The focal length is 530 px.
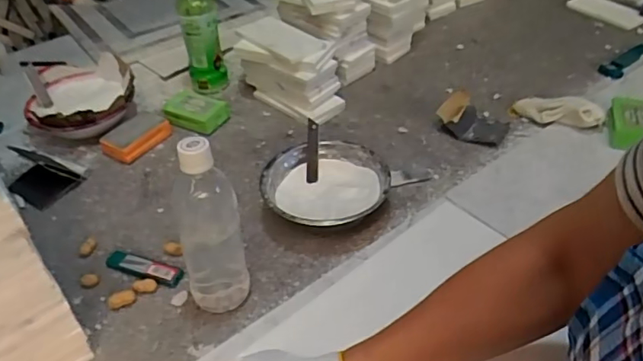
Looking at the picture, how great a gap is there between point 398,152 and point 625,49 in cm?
59.5

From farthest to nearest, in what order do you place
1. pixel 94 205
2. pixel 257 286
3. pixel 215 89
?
1. pixel 215 89
2. pixel 94 205
3. pixel 257 286

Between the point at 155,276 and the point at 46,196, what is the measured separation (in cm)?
25.3

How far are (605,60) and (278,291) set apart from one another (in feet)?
2.684

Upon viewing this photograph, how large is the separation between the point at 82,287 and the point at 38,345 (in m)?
0.123

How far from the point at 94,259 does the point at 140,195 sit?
12.1cm

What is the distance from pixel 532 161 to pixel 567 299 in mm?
402

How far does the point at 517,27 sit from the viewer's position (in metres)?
1.184

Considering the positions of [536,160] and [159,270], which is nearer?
[159,270]

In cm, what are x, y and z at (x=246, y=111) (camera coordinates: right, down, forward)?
(-13.1, -12.0, 93.0)

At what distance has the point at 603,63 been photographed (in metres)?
1.030

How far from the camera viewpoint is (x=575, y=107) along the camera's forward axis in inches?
32.39

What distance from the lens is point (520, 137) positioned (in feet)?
2.748

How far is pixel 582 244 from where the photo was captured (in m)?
0.405

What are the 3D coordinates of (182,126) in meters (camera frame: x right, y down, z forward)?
(-0.230, -0.090, 0.882)

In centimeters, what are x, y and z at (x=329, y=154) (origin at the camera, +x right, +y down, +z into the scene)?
(1.1, -3.7, 76.3)

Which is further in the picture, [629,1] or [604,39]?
[629,1]

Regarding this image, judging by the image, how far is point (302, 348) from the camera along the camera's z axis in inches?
22.23

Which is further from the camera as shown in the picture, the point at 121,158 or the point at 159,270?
the point at 121,158

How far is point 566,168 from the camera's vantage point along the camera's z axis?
76.0cm

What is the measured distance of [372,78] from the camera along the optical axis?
102.0cm

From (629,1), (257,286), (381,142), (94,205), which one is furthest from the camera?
(629,1)

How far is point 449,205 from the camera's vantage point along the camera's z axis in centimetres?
70.3
